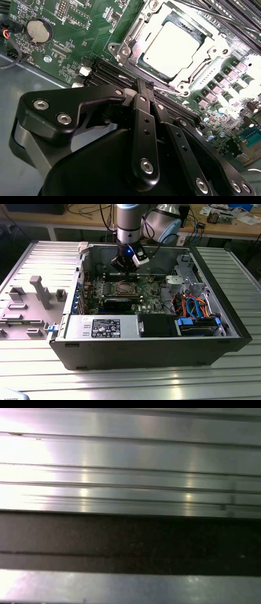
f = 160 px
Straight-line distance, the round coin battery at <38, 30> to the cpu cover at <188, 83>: 15.5 cm.
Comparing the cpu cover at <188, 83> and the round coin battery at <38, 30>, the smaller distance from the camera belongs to the round coin battery.
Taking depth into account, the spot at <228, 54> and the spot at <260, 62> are 3.7 cm apart.
